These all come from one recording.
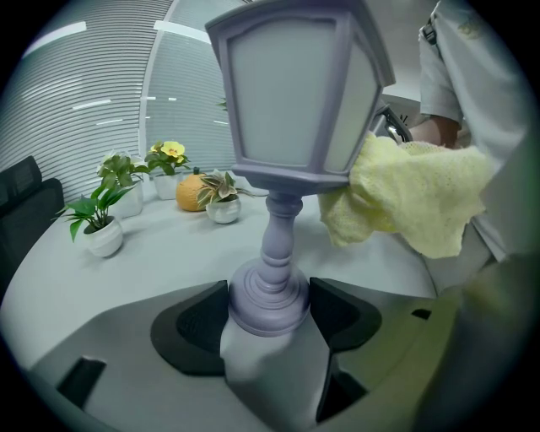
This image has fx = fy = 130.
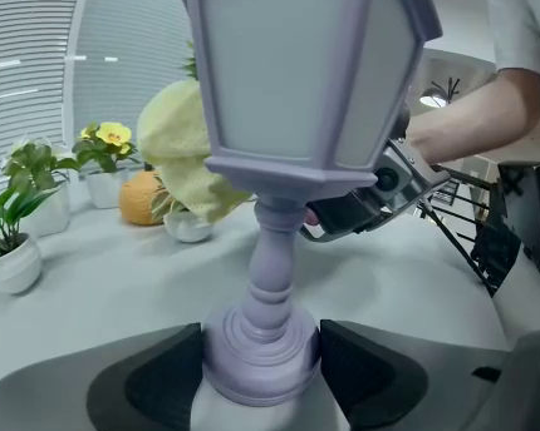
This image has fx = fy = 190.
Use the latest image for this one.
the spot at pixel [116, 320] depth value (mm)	101
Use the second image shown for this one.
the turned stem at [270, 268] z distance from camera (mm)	70
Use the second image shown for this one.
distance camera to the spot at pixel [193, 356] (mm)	68
